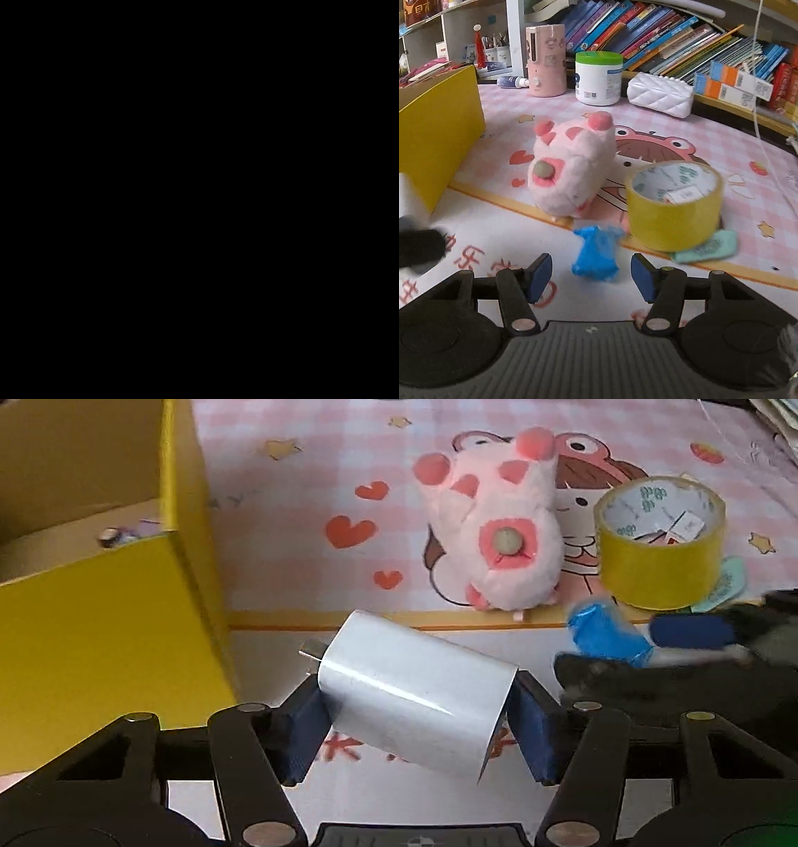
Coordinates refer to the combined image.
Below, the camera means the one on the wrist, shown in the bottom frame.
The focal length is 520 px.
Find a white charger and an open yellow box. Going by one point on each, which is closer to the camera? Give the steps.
White charger: pixel (415, 704), depth ≈ 12.6 cm
Open yellow box: pixel (40, 636), depth ≈ 15.2 cm
Compare the depths: 12.6 < 15.2
Answer: white charger
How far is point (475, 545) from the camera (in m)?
0.267
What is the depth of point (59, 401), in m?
0.279
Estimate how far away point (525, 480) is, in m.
0.278
